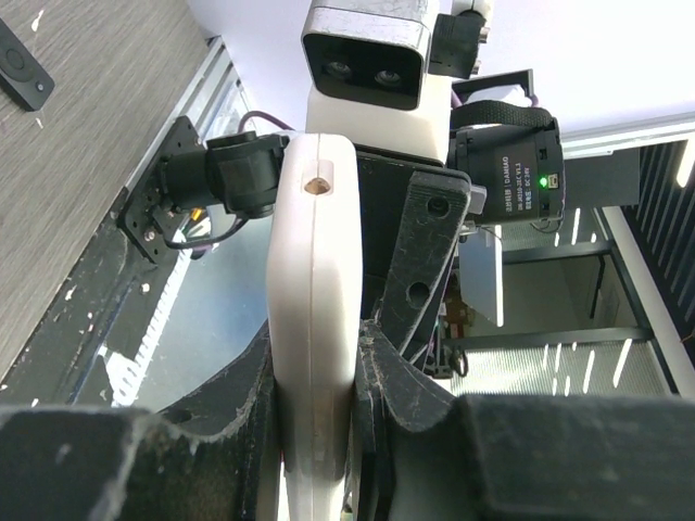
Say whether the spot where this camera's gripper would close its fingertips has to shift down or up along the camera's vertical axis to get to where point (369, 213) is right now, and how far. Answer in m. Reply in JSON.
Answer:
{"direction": "up", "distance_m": 0.038}

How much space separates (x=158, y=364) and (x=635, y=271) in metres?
4.776

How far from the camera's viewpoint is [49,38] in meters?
0.393

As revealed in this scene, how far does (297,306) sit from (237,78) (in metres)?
0.765

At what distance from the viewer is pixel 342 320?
0.082m

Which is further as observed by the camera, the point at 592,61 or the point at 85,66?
the point at 592,61

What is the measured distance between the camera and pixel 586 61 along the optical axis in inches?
27.64

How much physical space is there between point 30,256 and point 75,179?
0.286ft

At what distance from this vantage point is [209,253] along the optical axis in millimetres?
613

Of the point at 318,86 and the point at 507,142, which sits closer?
the point at 318,86

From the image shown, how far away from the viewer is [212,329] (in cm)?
59.9

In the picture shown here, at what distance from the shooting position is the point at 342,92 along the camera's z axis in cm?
18.2

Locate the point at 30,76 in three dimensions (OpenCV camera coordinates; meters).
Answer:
(-0.248, -0.144, 0.355)

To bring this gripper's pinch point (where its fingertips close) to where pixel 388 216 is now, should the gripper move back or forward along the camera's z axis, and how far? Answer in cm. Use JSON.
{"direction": "forward", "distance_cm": 4.0}

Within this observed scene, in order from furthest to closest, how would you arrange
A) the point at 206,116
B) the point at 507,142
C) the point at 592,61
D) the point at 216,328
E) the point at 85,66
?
the point at 592,61, the point at 206,116, the point at 216,328, the point at 85,66, the point at 507,142

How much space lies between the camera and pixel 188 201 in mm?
518

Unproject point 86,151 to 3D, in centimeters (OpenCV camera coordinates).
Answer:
(-24.0, -10.0, 42.0)

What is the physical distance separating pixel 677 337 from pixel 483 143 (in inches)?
184.98

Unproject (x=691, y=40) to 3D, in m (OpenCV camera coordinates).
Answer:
(0.485, -0.310, 0.672)

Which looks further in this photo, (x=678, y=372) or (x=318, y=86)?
(x=678, y=372)

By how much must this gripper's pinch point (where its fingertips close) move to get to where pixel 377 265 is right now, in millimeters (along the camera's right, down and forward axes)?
(21, -17, 49)

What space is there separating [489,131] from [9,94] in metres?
0.352

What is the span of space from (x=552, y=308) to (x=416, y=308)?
4801mm

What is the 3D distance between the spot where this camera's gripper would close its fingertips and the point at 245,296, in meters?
0.579

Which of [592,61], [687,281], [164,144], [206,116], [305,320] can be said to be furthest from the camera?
[687,281]

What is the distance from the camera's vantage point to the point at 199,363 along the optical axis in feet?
1.837

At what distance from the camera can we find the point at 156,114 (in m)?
0.535
